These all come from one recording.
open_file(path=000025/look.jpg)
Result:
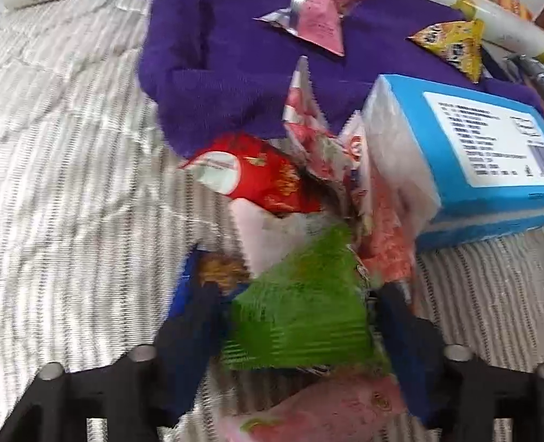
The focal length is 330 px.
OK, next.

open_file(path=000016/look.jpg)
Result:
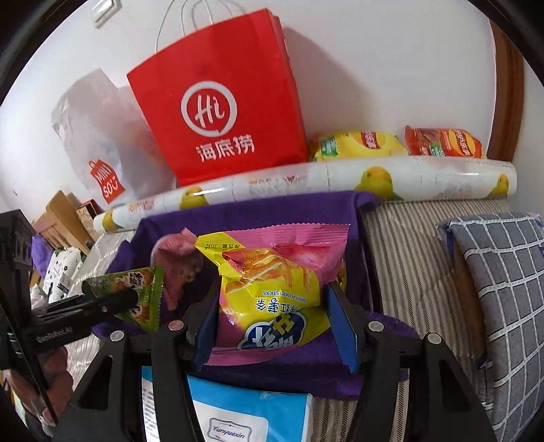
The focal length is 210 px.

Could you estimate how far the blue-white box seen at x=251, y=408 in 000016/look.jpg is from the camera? 8.8 centimeters.
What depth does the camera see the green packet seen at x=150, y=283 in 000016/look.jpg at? 17.0 centimeters.
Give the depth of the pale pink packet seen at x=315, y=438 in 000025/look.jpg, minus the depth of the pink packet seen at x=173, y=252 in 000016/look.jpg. -9.6 centimeters.
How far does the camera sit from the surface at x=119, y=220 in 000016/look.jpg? 32.7 centimeters.
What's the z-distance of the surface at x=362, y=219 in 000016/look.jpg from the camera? 20.6 centimeters.
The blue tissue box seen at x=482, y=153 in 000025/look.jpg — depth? 14.4 centimeters.
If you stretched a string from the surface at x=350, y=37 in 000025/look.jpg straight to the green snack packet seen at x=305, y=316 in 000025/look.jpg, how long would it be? 27.0 centimeters.
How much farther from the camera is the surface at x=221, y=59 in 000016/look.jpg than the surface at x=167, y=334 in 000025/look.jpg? 9.7 centimeters.
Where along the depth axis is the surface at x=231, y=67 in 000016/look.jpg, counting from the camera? 19.0 centimeters.
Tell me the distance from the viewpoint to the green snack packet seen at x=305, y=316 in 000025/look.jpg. 9.9 centimeters.
